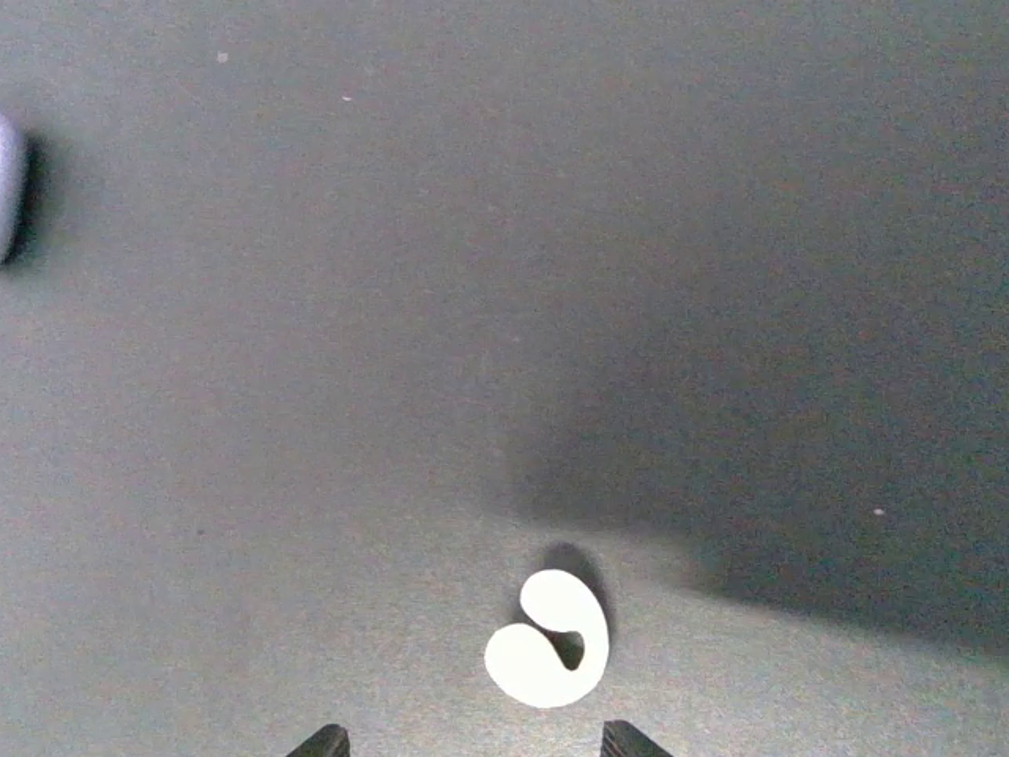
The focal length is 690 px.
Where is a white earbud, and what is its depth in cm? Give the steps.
Location: (532, 677)
Opposite edges: (519, 701), (588, 588)
Apparent size = sqrt((588 - 519)^2 + (701 - 588)^2) = 132 px
Physical size: about 2.8 cm
Distance from the camera = focal length * physical size / apparent size = 690 * 2.8 / 132 = 14.6 cm
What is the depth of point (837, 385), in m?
0.131
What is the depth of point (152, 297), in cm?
22.1
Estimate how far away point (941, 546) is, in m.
0.121
